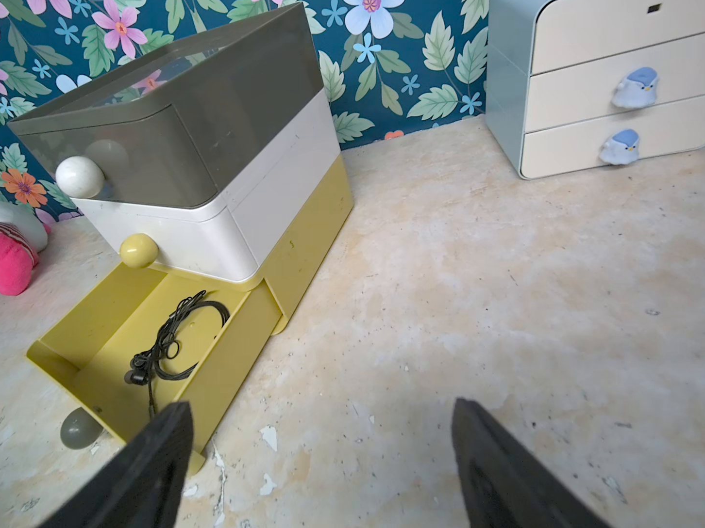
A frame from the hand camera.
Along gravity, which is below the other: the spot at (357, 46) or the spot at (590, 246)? The spot at (590, 246)
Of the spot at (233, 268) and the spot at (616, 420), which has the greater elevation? The spot at (233, 268)
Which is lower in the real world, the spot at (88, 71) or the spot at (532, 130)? The spot at (532, 130)
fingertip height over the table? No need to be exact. 15cm
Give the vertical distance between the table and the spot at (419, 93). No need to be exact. 4cm
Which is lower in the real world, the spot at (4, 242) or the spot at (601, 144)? The spot at (601, 144)
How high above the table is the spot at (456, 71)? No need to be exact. 6cm
